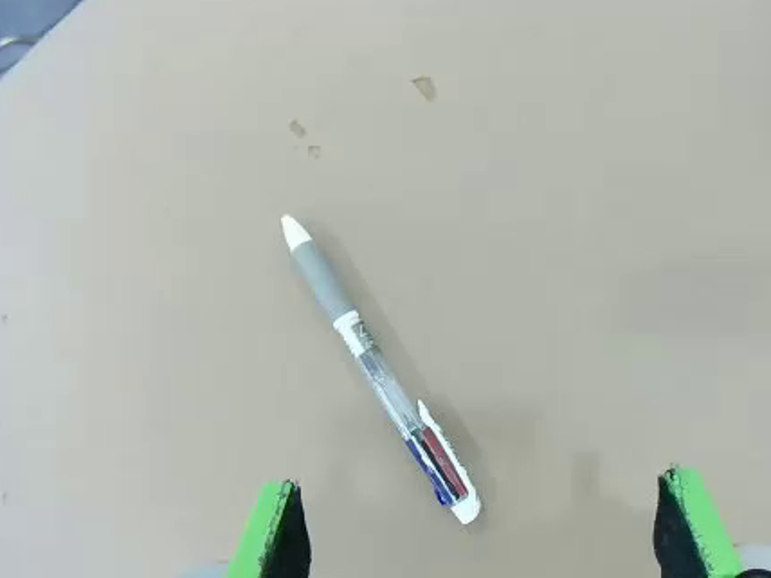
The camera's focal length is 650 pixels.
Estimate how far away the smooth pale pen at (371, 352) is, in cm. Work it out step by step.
Real size ~ 13.9 cm
Endpoints: (289, 217), (473, 520)
Size in pixels = sqrt((473 - 289)**2 + (520 - 217)**2) = 354 px
Distance from the camera = focal length * real size / size in pixels = 650 * 13.9 / 354 = 25.5 cm
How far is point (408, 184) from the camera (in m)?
0.260
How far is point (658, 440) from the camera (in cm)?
23.4
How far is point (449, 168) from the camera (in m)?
0.258
